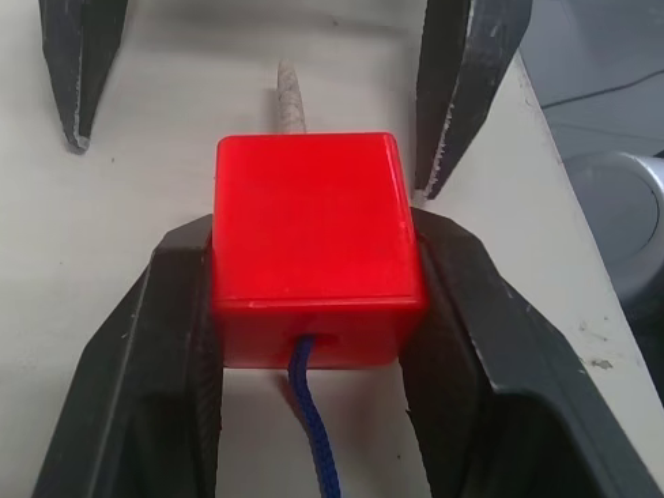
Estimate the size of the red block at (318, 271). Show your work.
True span ≈ 3.8 cm
Edges: (316, 133), (320, 367)
Span in pixels = √((320 − 316)² + (367 − 133)²) = 234 px
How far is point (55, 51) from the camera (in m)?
0.108
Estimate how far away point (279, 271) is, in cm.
7.4
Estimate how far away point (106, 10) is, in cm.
11.8
